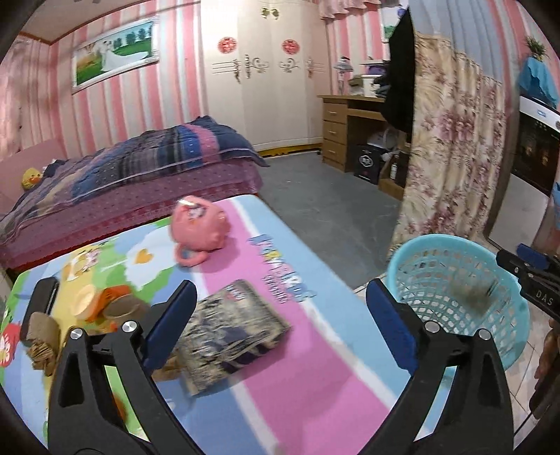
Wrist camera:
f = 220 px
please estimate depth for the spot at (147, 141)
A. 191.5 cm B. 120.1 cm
B
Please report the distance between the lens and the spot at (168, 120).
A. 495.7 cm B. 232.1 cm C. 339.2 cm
B
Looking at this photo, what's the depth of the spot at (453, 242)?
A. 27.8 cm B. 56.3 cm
A
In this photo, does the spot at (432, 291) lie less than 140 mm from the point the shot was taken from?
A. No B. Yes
A
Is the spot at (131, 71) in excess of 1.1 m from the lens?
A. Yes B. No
A
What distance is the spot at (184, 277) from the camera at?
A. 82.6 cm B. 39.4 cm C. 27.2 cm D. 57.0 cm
C
